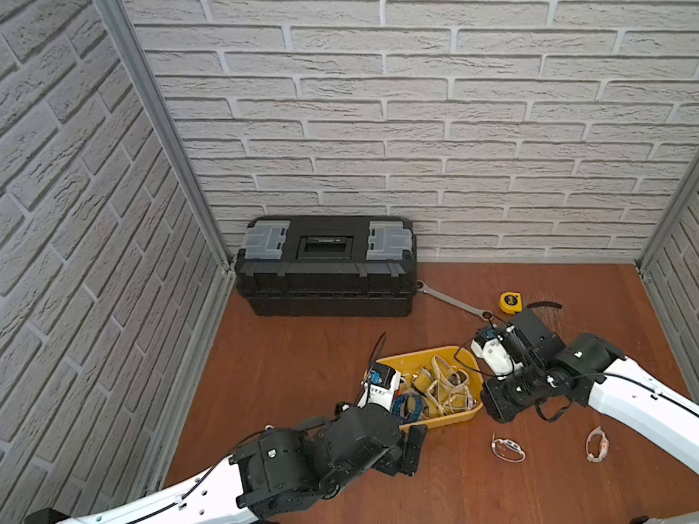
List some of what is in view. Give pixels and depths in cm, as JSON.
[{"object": "beige strap watch", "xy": [451, 384], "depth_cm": 95.4}, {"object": "silver combination wrench", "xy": [422, 286], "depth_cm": 116.2}, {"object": "black grey toolbox", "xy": [304, 265], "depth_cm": 97.8}, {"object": "yellow tape measure", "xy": [510, 302], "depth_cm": 111.0}]
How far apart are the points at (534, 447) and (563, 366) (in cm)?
42.6
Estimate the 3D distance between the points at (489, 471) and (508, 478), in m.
0.038
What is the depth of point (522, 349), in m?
0.620
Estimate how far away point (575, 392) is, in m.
0.551
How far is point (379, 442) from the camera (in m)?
0.485
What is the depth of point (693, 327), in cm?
106.3
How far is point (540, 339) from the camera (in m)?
0.608
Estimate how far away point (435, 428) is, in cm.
92.2
